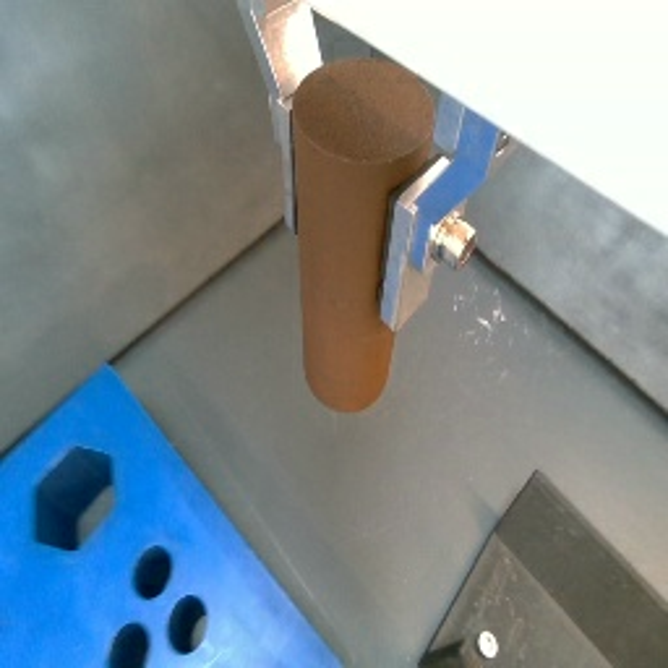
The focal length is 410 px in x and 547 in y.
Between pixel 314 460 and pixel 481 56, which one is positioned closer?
pixel 481 56

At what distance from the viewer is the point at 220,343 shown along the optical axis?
1.032 ft

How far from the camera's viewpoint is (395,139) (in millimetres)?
114

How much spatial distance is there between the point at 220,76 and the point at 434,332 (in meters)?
0.228

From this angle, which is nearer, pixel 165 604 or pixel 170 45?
pixel 165 604

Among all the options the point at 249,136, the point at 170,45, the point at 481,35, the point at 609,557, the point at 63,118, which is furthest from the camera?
the point at 249,136

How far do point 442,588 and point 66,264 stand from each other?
292mm

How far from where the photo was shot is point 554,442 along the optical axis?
292mm

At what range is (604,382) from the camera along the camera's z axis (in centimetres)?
31.6

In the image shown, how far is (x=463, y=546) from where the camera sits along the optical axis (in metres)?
0.259

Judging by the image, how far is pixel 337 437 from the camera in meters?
0.286

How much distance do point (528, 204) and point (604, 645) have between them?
23.8 centimetres

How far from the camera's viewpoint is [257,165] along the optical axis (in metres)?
0.346

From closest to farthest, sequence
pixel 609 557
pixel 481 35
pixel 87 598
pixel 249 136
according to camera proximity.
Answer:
pixel 481 35, pixel 87 598, pixel 609 557, pixel 249 136

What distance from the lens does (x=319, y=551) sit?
25.3cm

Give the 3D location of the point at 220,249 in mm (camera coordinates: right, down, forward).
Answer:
(-87, -54, 336)

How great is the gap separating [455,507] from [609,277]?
0.595 ft

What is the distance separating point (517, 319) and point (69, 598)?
13.11 inches

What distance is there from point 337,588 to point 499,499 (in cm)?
11.7

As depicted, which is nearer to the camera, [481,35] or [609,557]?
[481,35]

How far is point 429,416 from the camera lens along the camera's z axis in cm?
29.6

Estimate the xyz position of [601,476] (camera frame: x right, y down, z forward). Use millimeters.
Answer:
(193, 73, 283)

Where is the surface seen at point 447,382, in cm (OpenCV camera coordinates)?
(9.2, 2.6, 30.9)
